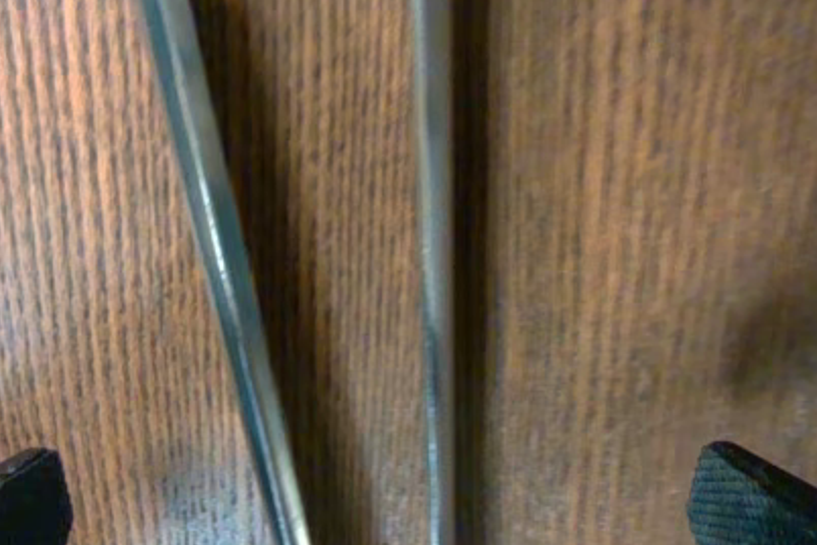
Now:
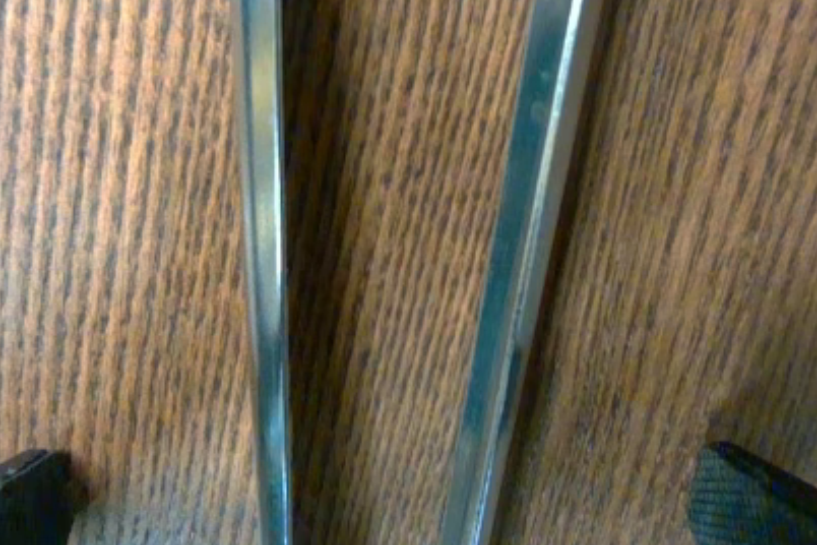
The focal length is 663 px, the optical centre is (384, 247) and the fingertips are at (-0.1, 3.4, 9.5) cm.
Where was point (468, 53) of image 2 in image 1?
[363, 36]
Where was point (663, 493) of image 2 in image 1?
[624, 405]
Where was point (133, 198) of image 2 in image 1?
[108, 205]
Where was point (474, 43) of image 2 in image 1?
[366, 27]
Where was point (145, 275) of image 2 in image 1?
[130, 269]
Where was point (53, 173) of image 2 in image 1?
[40, 194]
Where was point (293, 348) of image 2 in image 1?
[265, 317]
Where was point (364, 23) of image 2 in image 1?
[268, 25]
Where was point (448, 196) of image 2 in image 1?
[371, 163]
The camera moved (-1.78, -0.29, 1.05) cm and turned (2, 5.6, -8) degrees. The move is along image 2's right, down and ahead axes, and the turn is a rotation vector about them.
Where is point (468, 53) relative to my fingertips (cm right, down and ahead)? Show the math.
In image 1: (363, 36)
Lens distortion: small
With the camera's turn undone = (363, 36) rotated by (-2, -5.6, 8) degrees = (326, 55)
Shift in x = 326 - 468 = -142 px
Pixels from centre = 326 - 384 = -58 px
Depth = (focal length * move right - pixels from centre * move ahead) / shift = (663 * (-1.78) - (-58) * 1.05) / (-142) = (-1180.14 - (-60.9)) / (-142) = -1119.24 / (-142) = 7.9 cm
Right of the camera = (x - centre x) * depth / focal length = (468 - 384) * 7.9 / 663 = 1.0 cm
Down from the camera = (y - centre y) * depth / focal length = (53 - 247) * 7.9 / 663 = -2.3 cm
From the fingertips = (right, down, depth) - fingertips = (1.0, -2.3, 7.9) - (-0.1, 3.4, 9.5) = (1.1, -5.7, -1.6) cm
Between the fingers? no
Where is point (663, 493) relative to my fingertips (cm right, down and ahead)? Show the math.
In image 1: (624, 405)
Lens distortion: small
With the camera's turn undone = (624, 405) rotated by (-2, -5.6, 8) degrees = (530, 452)
Shift in x = 530 - 663 = -133 px
Pixels from centre = 530 - 384 = 146 px
Depth = (focal length * move right - pixels from centre * move ahead) / shift = (663 * (-1.78) - 146 * 1.05) / (-133) = (-1180.14 - 153.3) / (-133) = -1333.44 / (-133) = 10.0 cm
Right of the camera = (x - centre x) * depth / focal length = (663 - 384) * 10.0 / 663 = 4.2 cm
Down from the camera = (y - centre y) * depth / focal length = (493 - 247) * 10.0 / 663 = 3.7 cm
From the fingertips = (right, down, depth) - fingertips = (4.2, 3.7, 10.0) - (-0.1, 3.4, 9.5) = (4.3, 0.3, 0.5) cm
Between the fingers? maybe
